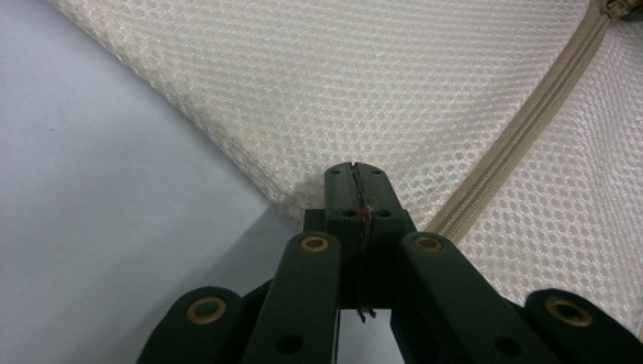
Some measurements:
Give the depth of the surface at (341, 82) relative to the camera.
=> Its depth is about 129 mm.
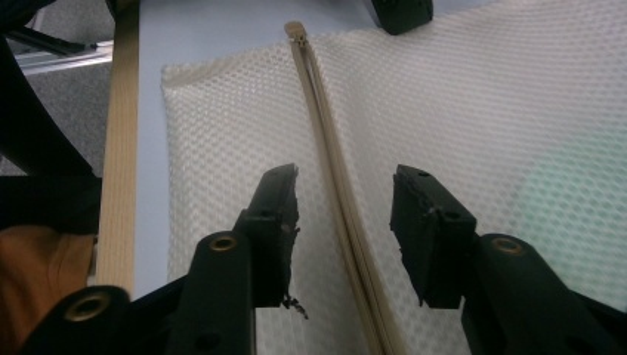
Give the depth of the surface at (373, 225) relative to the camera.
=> Its depth is about 138 mm.
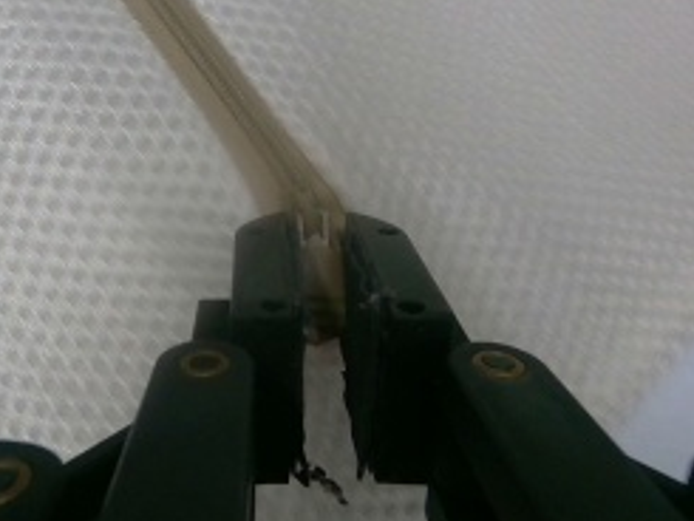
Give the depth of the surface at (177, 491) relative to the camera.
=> Its depth is about 52 mm.
